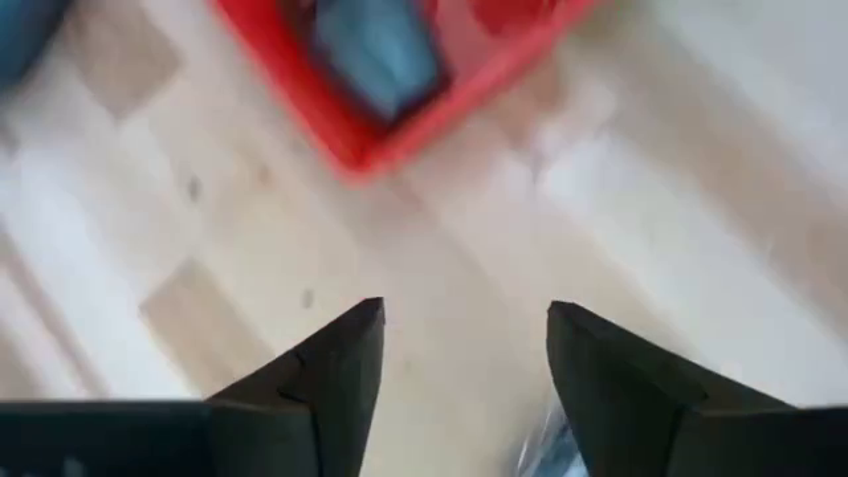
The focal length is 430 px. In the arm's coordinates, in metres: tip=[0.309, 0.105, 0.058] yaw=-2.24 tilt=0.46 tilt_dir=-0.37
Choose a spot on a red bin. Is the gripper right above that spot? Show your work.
Red bin: pixel (496, 35)
Spot straight below the gripper: (476, 298)
Error right in the image ≈ 0.010 m
Error up in the image ≈ 0.112 m
Image right, in the arm's axes = (cos(yaw), sin(yaw)) = (cos(-2.24), sin(-2.24)) = (-0.620, -0.784)
Image up, in the arm's axes = (-sin(yaw), cos(yaw)) = (0.784, -0.620)
Move = error right × image right + error up × image up = 0.010 × (-0.620, -0.784) + 0.112 × (0.784, -0.620) = (0.082, -0.077) m
Goal = tip + move = (0.309, 0.105) + (0.082, -0.077) = (0.391, 0.028) m
Distance to move = √(0.082² + (-0.077)²) = 0.112 m
Lined up (within 0.02 m)? 0.112 ≥ 0.02, so no
